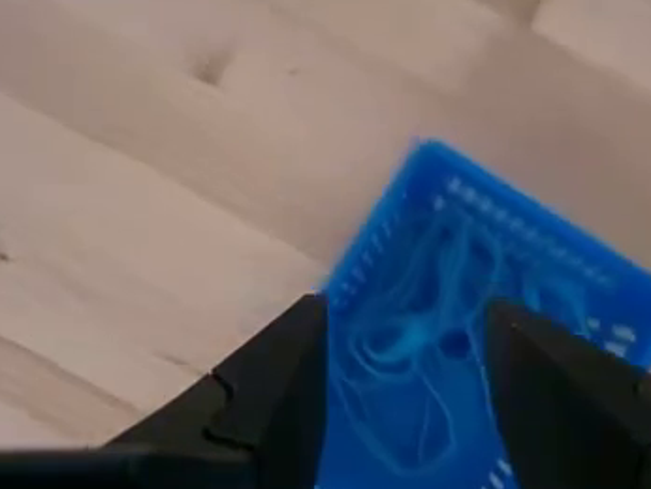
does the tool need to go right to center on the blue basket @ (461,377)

Yes.

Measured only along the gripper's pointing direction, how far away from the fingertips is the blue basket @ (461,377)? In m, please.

Around 0.127 meters to go.

